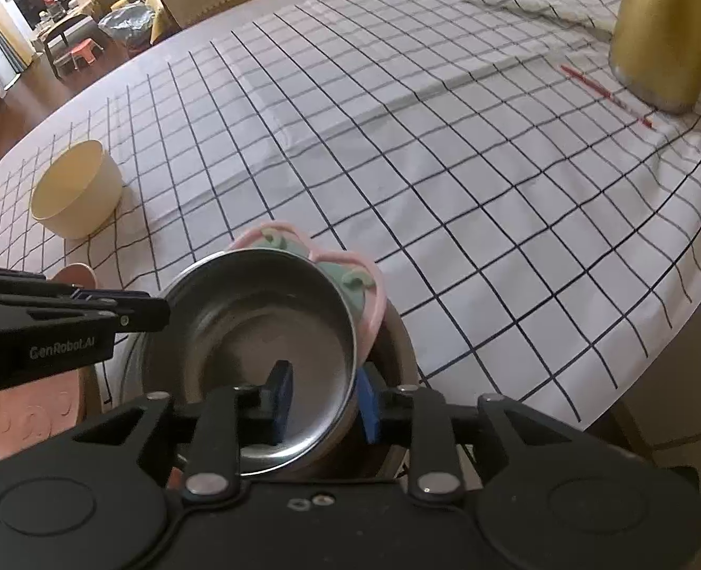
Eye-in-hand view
Given the spot at 268,414 and the pink plate seen at 369,298, the farther one from the lens is the pink plate seen at 369,298.
The spot at 212,364 has a depth from the camera of 20 cm.
The vector from the spot at 262,337 to the pink plate seen at 369,298 has a length of 6 cm.
Along the camera's viewing axis, the spot at 367,306 is 18 cm out.
Looking through the camera, the spot at 401,500 is about 5 cm away.
In this image, the depth of the spot at 88,169 is roughly 38 cm.
